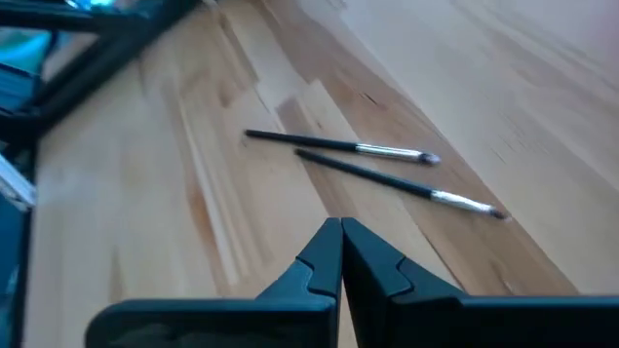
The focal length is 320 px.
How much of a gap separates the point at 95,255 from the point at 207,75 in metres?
0.20

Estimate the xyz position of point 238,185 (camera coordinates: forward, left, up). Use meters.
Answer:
(0.251, 0.056, -0.009)

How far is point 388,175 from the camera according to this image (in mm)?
199

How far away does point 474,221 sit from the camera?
0.17 meters

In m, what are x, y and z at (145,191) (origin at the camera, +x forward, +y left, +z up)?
(0.299, 0.155, -0.017)

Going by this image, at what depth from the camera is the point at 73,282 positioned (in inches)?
11.70

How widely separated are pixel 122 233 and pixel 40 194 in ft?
0.59

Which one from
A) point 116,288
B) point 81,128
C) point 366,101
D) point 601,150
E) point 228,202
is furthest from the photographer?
point 81,128

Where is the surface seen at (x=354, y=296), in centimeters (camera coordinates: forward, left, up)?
(8.3, -1.2, -3.2)

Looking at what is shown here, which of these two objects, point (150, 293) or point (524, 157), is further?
point (150, 293)

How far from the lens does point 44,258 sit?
0.33 metres

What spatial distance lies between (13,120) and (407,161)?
0.49 meters

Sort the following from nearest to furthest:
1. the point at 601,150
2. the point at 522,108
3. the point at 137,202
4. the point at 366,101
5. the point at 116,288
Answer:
the point at 601,150
the point at 522,108
the point at 366,101
the point at 116,288
the point at 137,202

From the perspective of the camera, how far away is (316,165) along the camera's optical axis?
0.23 meters

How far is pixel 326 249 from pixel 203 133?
0.24 meters

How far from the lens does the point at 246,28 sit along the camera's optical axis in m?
0.32

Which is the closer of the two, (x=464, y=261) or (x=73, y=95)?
(x=464, y=261)

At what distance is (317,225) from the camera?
0.21 m

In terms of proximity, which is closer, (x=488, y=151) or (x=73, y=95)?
(x=488, y=151)

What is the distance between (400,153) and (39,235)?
0.40m

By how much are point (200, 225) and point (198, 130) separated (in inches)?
3.75

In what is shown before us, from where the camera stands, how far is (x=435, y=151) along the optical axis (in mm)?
192

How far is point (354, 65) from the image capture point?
24.4 centimetres
